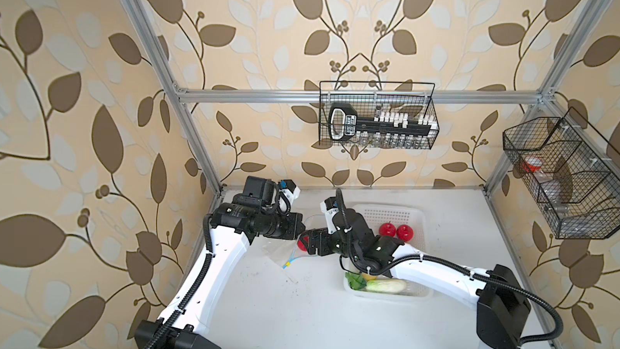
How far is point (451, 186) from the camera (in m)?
1.25
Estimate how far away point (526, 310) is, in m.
0.50
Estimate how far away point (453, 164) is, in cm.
116.5
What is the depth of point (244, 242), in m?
0.52
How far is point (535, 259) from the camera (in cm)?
97.9
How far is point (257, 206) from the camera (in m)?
0.58
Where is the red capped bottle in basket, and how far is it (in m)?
(533, 164), 0.816 m
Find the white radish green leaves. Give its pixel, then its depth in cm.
(355, 282), 87.6 cm
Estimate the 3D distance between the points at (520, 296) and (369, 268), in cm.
26.8
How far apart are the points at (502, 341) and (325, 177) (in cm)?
90.0
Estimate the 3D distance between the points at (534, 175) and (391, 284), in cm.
53.2
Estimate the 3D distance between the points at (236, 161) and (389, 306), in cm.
81.1
